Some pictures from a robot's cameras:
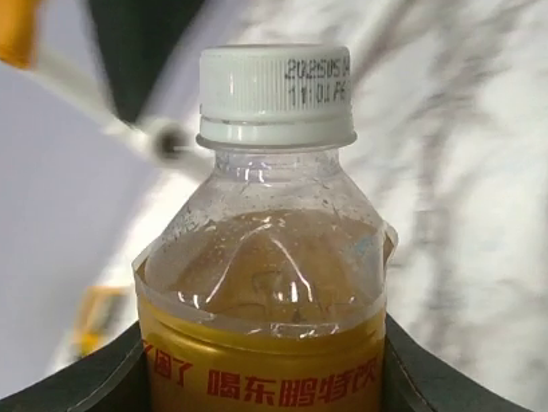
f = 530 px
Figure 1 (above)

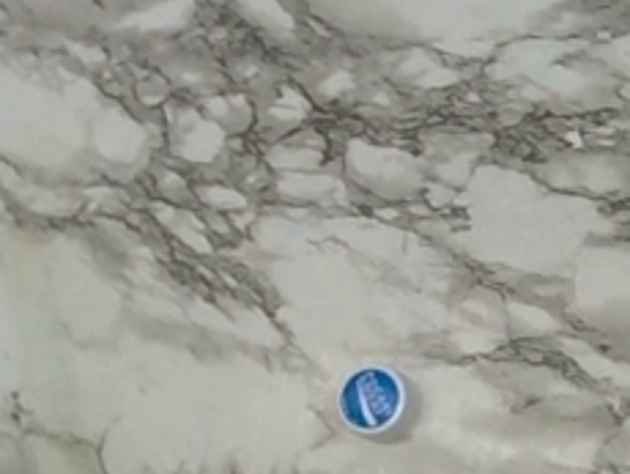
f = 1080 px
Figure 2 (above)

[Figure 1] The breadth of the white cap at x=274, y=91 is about 17 millimetres.
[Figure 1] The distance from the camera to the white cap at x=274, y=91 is 91 millimetres.
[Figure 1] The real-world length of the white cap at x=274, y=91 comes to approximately 29 millimetres.
